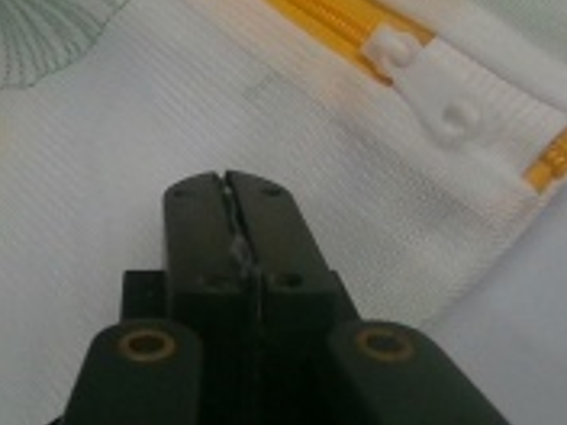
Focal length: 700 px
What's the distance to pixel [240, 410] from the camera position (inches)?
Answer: 2.9 in
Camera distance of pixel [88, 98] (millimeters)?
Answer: 124 mm
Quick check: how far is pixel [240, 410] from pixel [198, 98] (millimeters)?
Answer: 65 mm
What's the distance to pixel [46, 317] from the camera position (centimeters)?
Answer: 11.1 cm
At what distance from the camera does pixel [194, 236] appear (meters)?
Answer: 0.084 m
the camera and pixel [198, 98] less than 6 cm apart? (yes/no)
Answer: no
